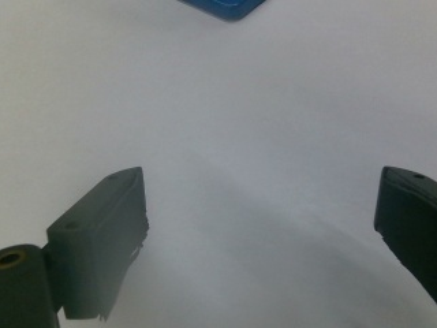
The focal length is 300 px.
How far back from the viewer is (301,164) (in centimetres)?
14.3

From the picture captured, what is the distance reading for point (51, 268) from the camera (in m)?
0.066

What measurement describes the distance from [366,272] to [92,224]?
0.105 metres

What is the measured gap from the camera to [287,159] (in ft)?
0.476

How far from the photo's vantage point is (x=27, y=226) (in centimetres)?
14.7

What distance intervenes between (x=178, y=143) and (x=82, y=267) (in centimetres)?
9.8

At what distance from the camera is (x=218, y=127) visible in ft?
0.525

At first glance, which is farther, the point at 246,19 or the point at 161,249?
the point at 246,19

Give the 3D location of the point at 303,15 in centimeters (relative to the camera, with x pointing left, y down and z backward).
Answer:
(-5.8, -10.0, -19.6)

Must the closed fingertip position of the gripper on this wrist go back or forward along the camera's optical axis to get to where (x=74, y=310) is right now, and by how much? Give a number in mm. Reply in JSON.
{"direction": "back", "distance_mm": 43}

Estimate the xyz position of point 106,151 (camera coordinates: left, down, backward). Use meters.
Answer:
(0.060, -0.007, -0.162)

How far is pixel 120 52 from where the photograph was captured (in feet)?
0.657

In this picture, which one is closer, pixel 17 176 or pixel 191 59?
pixel 17 176

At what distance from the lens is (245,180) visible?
143mm

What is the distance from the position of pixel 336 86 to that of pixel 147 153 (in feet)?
0.361

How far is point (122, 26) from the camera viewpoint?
214 millimetres

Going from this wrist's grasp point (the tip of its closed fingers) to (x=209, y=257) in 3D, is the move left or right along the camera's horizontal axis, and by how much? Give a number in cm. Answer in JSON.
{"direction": "left", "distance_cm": 1.8}

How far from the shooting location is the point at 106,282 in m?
0.072

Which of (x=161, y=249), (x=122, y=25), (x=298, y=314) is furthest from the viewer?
(x=122, y=25)

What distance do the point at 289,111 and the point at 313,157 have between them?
0.031 meters

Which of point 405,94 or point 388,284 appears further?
point 405,94

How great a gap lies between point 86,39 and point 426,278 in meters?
0.233

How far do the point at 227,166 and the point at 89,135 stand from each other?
81 mm

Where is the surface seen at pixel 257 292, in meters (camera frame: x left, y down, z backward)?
(-0.016, 0.052, -0.119)

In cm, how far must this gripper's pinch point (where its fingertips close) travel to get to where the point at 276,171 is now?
3.4

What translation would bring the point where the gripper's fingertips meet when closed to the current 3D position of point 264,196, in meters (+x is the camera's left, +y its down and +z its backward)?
(-0.007, 0.009, -0.026)

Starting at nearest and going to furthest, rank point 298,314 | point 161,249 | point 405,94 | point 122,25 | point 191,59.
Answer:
point 298,314 < point 161,249 < point 405,94 < point 191,59 < point 122,25
